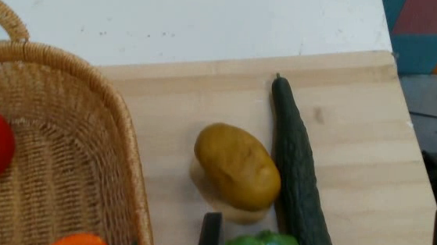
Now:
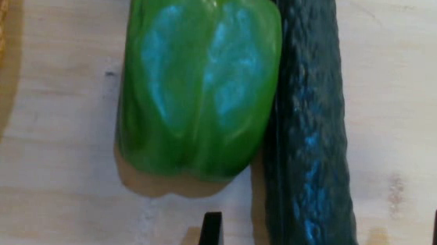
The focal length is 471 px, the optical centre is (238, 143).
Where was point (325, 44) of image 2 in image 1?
out of view
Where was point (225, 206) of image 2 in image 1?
out of view
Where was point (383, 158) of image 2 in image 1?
out of view
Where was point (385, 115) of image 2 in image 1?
out of view
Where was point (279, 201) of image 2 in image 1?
out of view
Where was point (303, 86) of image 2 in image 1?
out of view
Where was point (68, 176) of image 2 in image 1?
out of view
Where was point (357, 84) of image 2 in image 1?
out of view
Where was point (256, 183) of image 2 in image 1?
out of view
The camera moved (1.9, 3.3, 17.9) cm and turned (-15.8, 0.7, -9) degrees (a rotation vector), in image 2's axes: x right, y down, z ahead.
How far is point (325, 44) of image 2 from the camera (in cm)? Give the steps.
Match in image 1: out of view, so can't triangulate
Depth by eye ≈ 21.5 cm
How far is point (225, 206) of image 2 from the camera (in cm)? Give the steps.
Match in image 1: out of view, so can't triangulate
Depth by eye ≈ 23.2 cm
